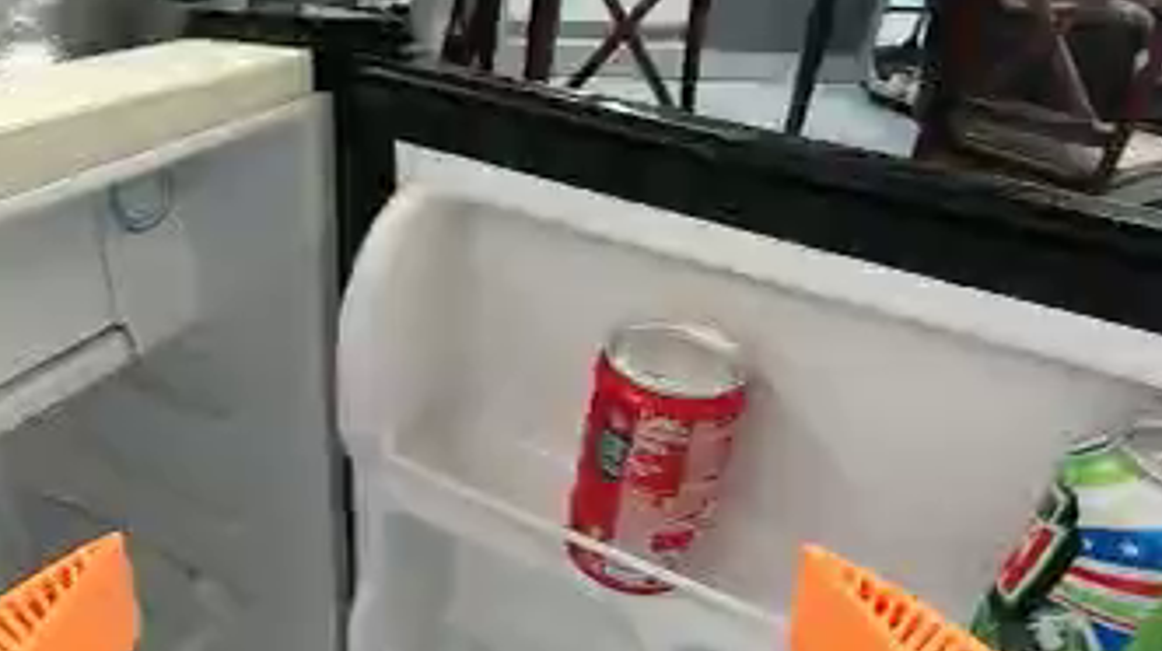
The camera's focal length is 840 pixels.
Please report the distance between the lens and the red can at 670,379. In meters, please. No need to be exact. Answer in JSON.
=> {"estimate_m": 0.30}
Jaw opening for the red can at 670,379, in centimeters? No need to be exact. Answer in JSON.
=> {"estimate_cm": 5}
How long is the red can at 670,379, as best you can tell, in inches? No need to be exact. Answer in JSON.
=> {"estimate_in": 4}
